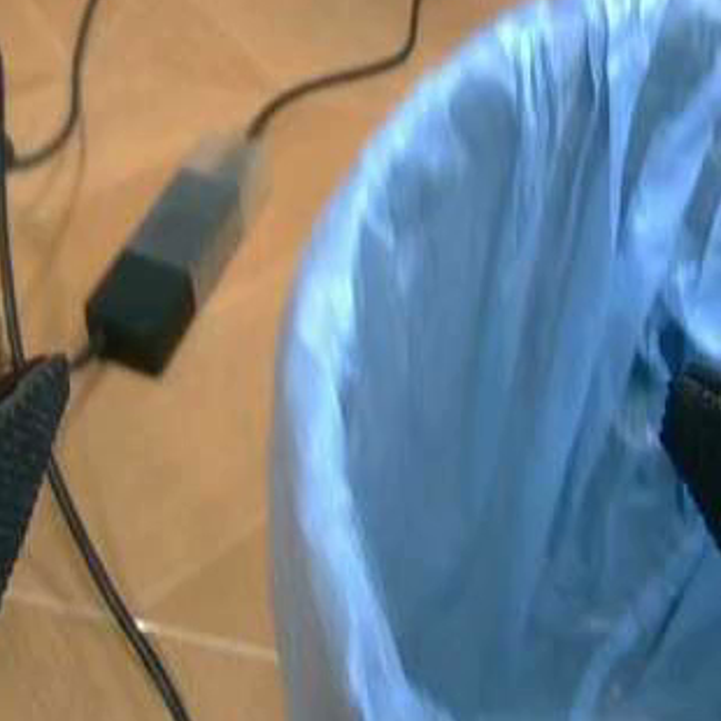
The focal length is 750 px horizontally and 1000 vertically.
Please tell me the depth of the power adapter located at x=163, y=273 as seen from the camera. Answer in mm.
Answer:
488 mm
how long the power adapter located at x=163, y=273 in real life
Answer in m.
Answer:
0.167 m
